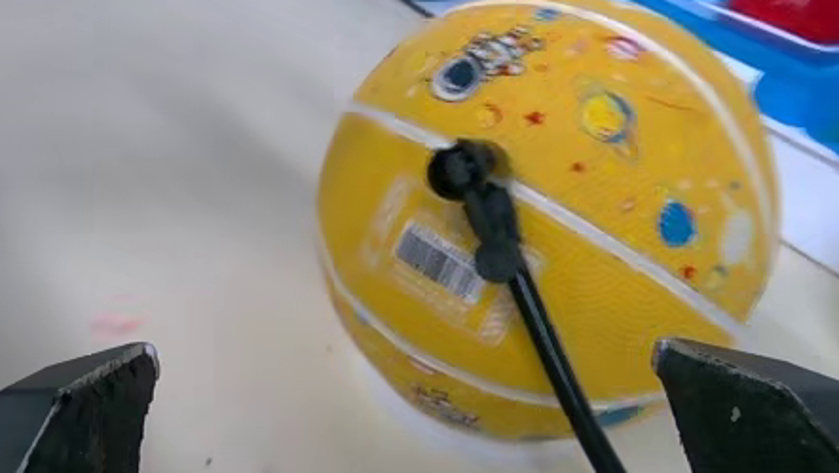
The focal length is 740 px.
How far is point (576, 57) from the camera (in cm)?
22.9
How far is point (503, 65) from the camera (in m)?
0.232
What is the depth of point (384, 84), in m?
0.258
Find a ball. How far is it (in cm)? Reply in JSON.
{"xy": [627, 130], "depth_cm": 22.3}
